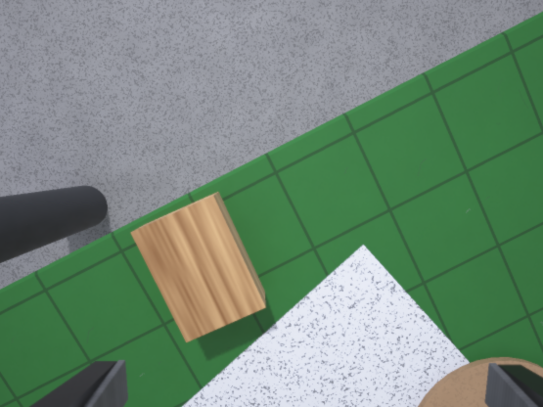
Range to the block seen at (201, 267)? Answer: 18.5cm
Give the depth of point (416, 293) relative to the camera. Answer: 21.5cm
Give the depth of point (345, 128) relative to the camera. Answer: 20.4cm
Judge whether point (263, 22) lies more than 200cm away from the camera. True or false? Answer: false
How far does the camera sit from point (432, 251)? Answer: 21.3cm
